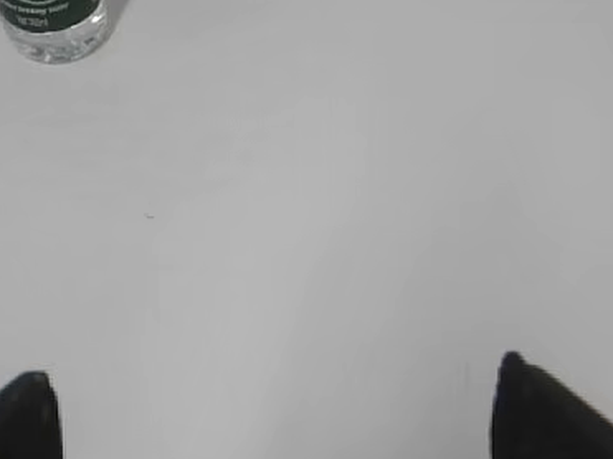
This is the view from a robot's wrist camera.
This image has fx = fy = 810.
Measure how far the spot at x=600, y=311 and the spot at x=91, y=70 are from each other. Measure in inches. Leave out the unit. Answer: 11.9
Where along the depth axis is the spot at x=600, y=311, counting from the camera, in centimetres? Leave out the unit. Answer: 38.4
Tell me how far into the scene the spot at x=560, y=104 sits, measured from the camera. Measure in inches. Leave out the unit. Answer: 18.2
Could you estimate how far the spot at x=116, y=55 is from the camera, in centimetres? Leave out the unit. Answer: 47.3
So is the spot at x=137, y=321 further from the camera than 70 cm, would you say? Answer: no
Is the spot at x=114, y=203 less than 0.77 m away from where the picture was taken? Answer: yes
